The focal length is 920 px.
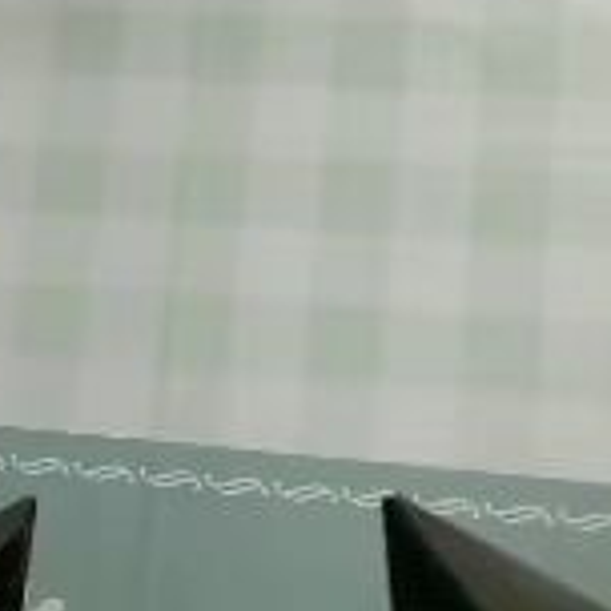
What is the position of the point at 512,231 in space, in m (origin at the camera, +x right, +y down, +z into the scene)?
(0.109, -0.039, 0.507)

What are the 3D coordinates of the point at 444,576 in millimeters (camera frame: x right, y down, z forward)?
(24, 47, 162)

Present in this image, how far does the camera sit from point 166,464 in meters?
0.477

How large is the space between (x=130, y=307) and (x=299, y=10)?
196 mm

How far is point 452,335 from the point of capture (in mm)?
493

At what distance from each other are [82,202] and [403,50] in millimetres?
198

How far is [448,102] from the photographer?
0.522 meters

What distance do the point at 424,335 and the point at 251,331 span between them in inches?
3.57

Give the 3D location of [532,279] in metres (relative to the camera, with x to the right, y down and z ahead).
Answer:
(0.118, -0.013, 0.500)

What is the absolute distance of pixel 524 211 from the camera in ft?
1.668

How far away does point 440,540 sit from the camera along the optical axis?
17.0 cm

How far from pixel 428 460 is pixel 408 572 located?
0.982 feet

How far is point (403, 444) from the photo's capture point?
0.478 meters

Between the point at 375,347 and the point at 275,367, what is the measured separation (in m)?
0.054

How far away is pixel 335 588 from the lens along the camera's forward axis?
1.512 feet

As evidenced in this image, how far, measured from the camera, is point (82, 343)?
49.3 cm

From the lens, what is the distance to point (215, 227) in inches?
19.99

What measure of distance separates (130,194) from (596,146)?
0.252m
